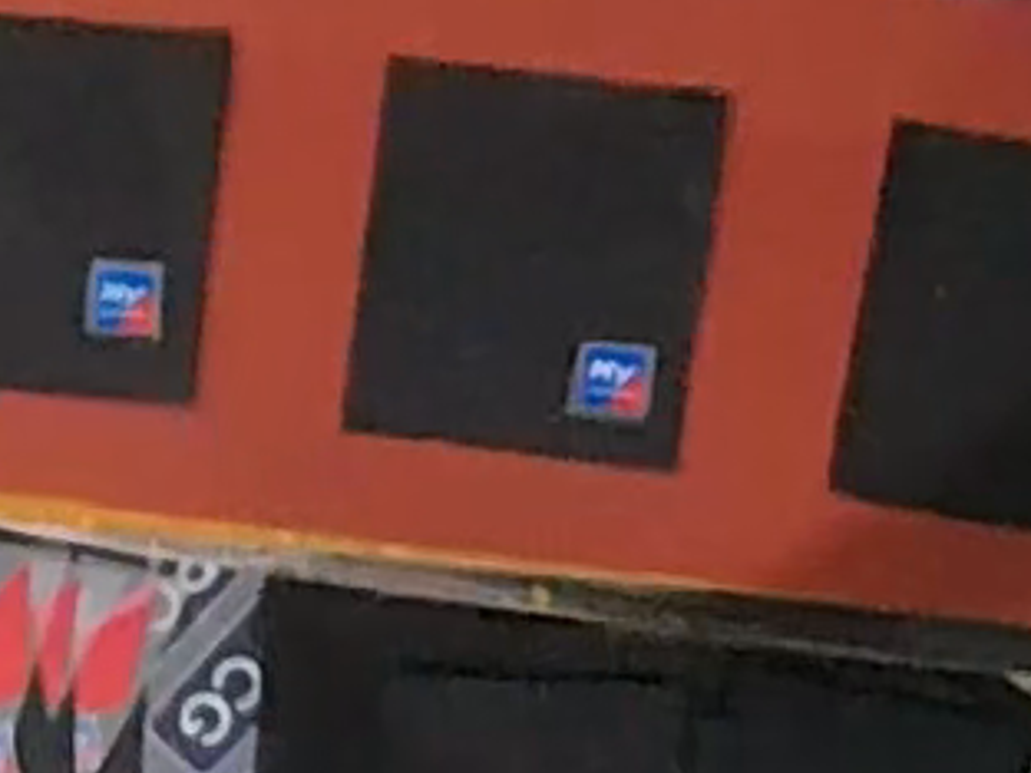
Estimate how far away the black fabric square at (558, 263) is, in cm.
51.4
